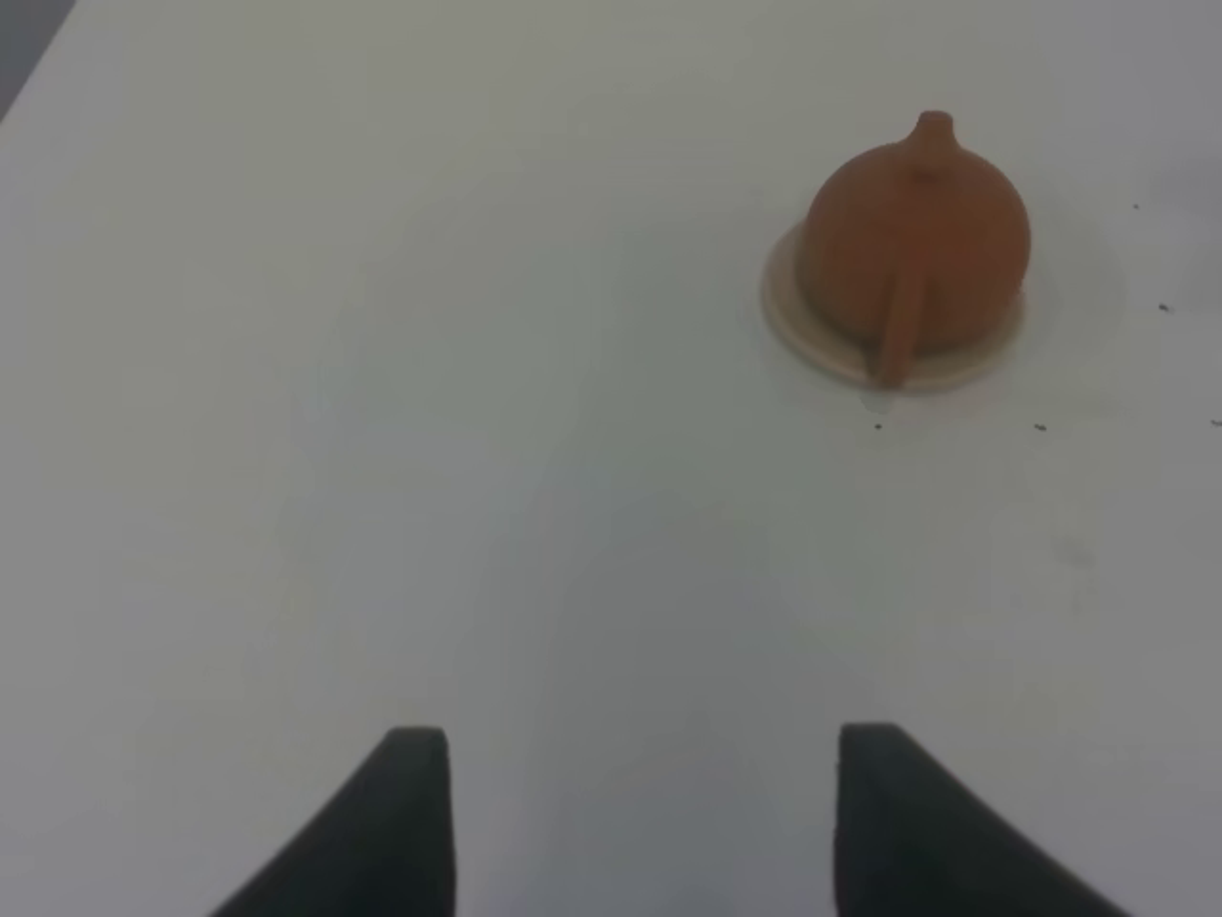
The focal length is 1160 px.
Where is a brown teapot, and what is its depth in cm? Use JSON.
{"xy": [913, 253], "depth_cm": 43.8}
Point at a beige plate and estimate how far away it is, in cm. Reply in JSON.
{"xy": [816, 342], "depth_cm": 45.5}
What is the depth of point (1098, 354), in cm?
45.3
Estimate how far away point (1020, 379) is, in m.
0.448
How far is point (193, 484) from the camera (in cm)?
41.9
